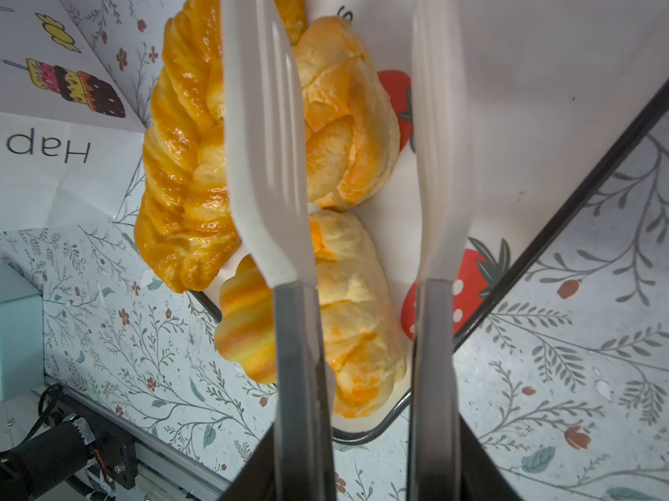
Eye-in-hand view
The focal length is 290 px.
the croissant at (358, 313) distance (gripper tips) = 6.2 centimeters
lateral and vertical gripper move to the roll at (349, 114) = Left: 0.9 centimeters / up: 7.7 centimeters
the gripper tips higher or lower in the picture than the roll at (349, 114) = Lower
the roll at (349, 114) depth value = 14.1 centimeters
